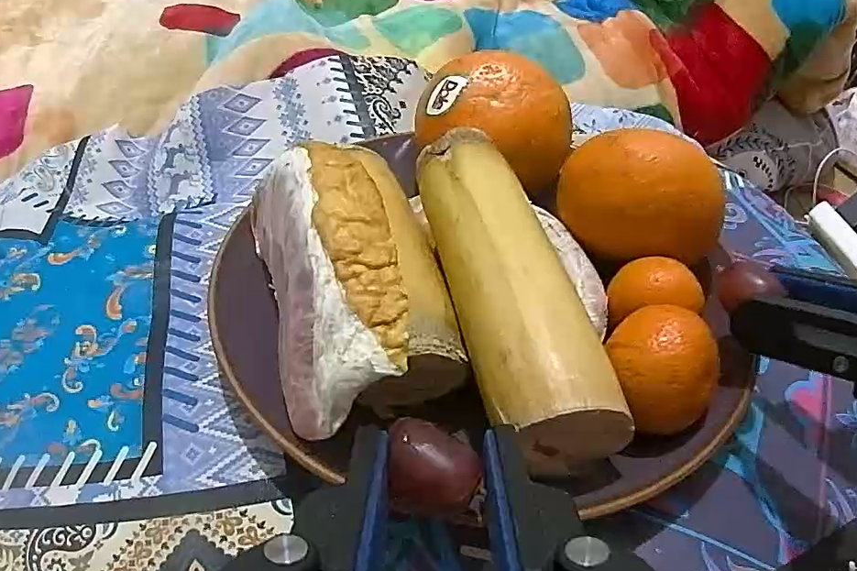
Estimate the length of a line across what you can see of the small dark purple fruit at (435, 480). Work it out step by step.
True size ≈ 2.0 cm
Opposite edges: (435, 425), (435, 516)
Apparent size = 516 − 425 = 91 px
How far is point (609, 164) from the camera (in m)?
0.18
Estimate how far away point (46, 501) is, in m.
0.14
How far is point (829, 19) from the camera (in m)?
0.46
